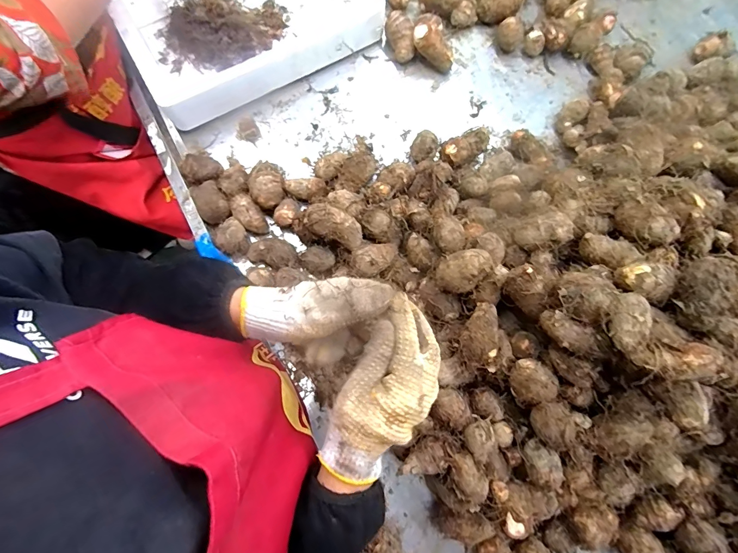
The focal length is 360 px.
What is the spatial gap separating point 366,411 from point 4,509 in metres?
0.202

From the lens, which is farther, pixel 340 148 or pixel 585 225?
pixel 340 148

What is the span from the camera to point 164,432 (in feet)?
0.749

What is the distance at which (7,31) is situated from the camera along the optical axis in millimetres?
363

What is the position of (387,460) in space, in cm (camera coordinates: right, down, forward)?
(2.5, 25.3, 49.2)

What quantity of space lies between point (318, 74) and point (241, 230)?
0.300 metres

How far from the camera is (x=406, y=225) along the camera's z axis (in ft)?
1.652

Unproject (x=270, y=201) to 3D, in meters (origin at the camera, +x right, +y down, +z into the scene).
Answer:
(-0.144, -0.109, 0.522)

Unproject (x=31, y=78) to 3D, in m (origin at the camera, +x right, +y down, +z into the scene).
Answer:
(-0.370, -0.217, 0.393)

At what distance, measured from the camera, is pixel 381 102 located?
600mm

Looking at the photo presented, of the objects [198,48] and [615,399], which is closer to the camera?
[615,399]

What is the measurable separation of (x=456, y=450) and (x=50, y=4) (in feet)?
2.256

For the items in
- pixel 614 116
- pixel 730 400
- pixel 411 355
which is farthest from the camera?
pixel 614 116

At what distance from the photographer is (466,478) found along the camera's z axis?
0.399m

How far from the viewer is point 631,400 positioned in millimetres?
380

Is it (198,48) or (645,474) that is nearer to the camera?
(645,474)

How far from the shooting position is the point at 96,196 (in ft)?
2.007

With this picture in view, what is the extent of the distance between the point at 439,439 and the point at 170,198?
0.594m

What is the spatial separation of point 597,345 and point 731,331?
0.391ft

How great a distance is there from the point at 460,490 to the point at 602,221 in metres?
0.349

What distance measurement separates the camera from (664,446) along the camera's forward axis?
0.391 meters

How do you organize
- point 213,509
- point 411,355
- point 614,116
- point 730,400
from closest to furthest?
point 213,509 → point 411,355 → point 730,400 → point 614,116

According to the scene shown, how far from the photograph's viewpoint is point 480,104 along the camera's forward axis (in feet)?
1.952
